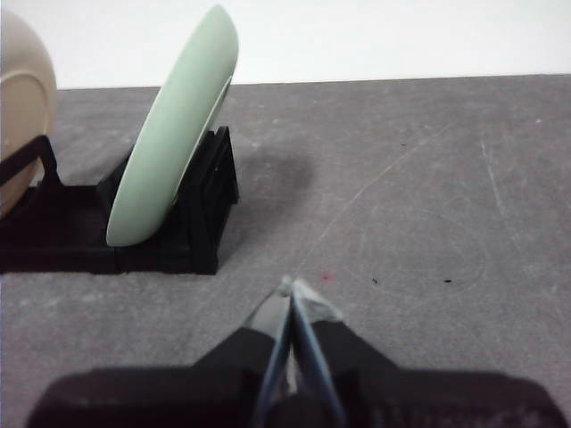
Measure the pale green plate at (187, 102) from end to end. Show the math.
Actual size ≈ 17.1 cm
Opposite edges: (118, 245), (229, 17)
Apparent size = sqrt((229 - 118)^2 + (245 - 17)^2) = 254 px
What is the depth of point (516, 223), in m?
0.35
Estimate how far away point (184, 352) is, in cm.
25.6
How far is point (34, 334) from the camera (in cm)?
27.4
